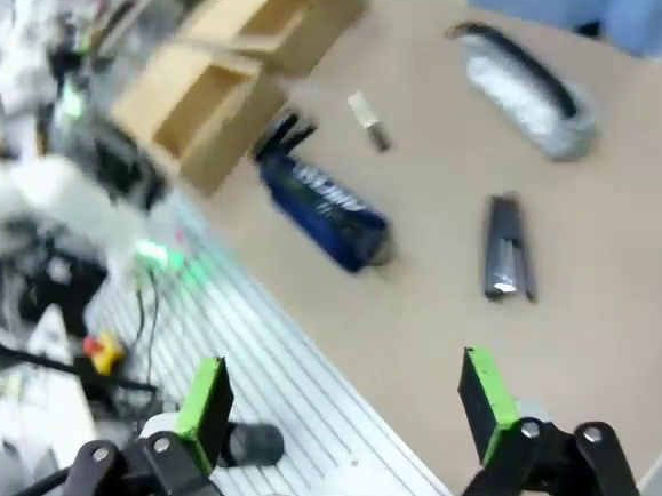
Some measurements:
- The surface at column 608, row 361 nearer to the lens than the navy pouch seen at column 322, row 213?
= yes
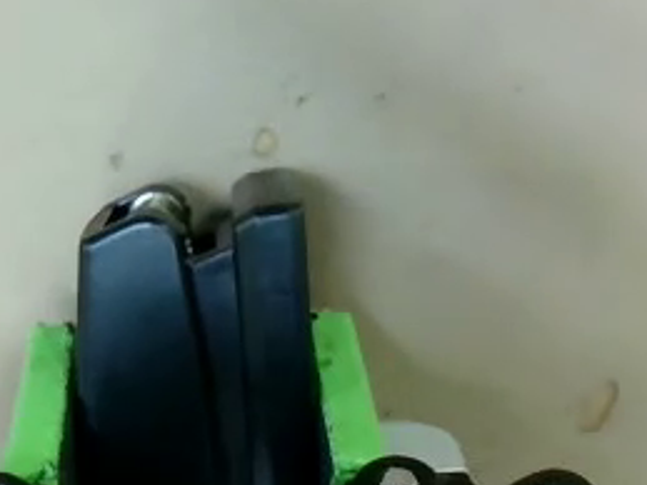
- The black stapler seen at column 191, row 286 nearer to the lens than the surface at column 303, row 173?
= yes
